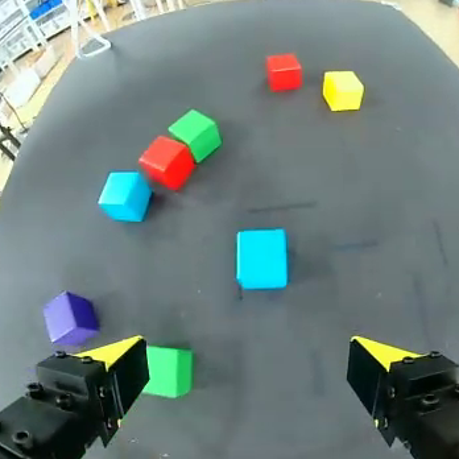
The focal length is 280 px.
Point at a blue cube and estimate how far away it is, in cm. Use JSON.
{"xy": [263, 249], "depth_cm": 17.0}
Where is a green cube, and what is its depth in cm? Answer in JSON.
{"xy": [194, 128], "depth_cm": 21.5}
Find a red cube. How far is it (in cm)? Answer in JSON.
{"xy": [168, 164], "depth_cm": 20.3}
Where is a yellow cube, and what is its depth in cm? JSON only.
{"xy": [342, 85], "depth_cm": 22.5}
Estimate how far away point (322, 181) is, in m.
0.219
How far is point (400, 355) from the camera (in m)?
0.080
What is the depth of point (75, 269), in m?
0.206
